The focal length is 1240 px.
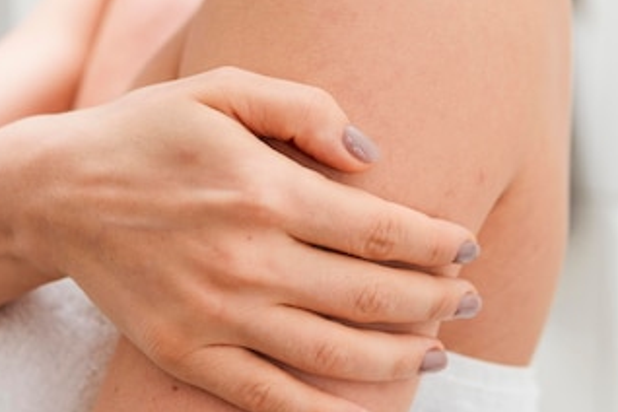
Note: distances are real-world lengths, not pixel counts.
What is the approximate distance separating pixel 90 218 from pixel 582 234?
826 mm

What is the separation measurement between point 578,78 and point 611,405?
31 centimetres

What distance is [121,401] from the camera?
46cm

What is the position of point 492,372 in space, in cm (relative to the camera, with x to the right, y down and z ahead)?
(8, 7, 57)

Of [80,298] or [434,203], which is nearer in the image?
[434,203]

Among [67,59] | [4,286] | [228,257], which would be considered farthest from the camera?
[67,59]

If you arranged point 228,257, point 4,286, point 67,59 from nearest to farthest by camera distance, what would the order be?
point 228,257
point 4,286
point 67,59

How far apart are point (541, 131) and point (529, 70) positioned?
0.03 m

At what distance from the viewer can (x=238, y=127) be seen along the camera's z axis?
0.42 metres

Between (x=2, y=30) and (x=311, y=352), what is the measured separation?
0.87m

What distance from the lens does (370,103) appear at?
43 cm

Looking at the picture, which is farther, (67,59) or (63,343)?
(67,59)

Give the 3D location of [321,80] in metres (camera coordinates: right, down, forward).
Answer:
(0.00, -0.04, 0.43)

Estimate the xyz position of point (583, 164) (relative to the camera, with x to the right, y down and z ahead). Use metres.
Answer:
(0.26, -0.04, 1.18)

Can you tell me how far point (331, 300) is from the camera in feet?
1.39

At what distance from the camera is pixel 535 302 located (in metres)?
0.58

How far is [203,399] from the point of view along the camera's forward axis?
44 centimetres

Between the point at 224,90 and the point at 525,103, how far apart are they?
13cm

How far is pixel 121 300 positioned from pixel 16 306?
0.50 feet

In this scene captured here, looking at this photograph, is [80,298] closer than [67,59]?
Yes

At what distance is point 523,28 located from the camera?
1.56 ft

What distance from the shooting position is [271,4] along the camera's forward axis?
17.7 inches

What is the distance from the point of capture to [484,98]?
0.46 m
